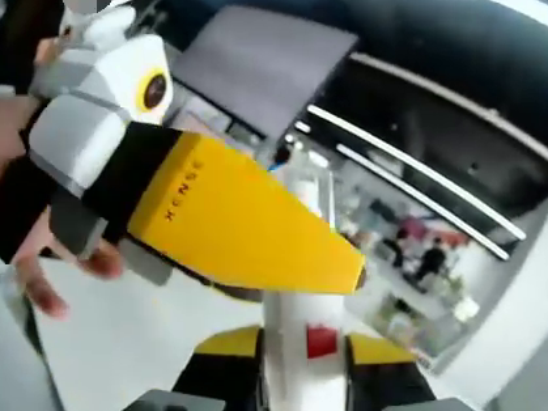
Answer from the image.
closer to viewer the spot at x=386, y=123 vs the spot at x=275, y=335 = the spot at x=275, y=335
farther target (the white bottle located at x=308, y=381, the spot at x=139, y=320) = the spot at x=139, y=320
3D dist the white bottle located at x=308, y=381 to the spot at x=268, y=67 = 72.0 cm
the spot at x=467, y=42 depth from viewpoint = 168.7 cm
